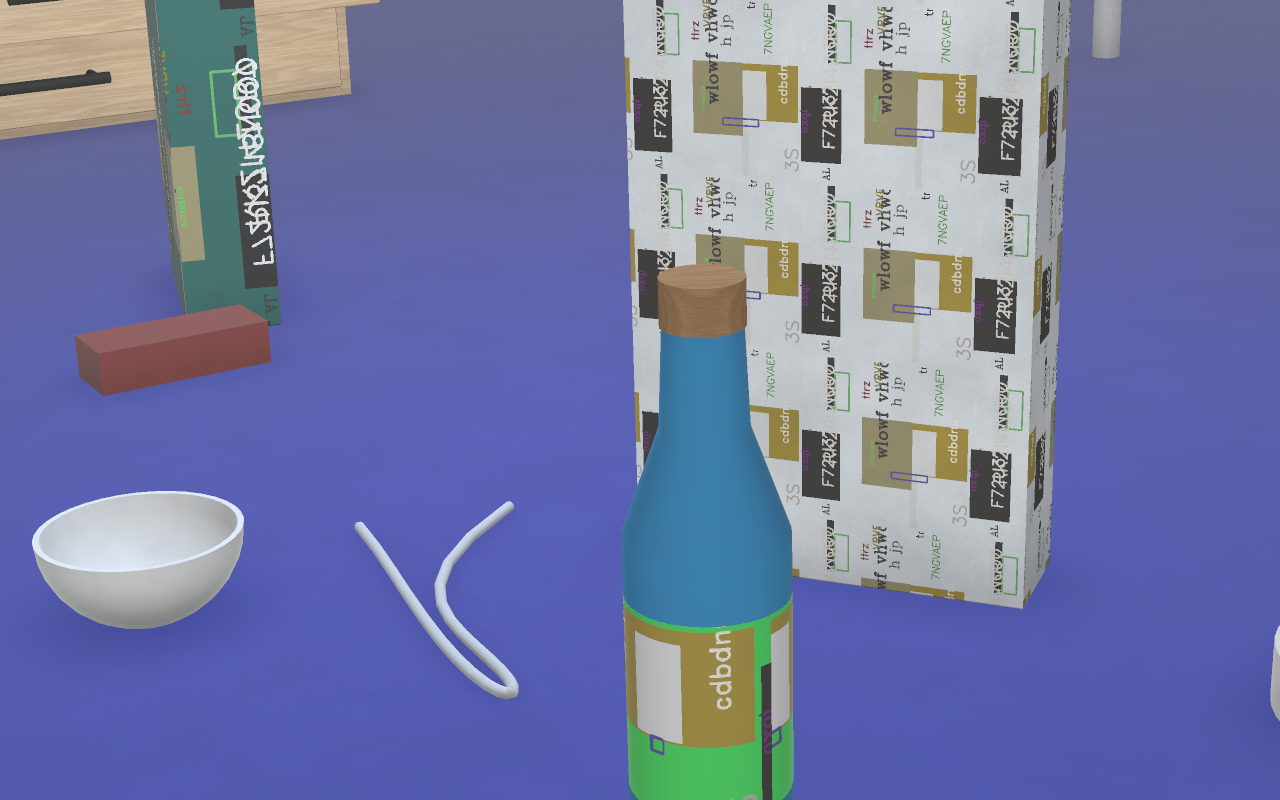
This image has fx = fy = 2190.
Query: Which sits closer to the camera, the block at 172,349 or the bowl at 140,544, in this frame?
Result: the bowl
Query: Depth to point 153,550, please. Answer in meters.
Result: around 1.080 m
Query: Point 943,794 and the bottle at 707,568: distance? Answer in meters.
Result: around 0.186 m
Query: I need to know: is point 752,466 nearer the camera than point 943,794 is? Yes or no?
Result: yes
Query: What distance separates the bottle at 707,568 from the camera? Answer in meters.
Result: around 0.742 m
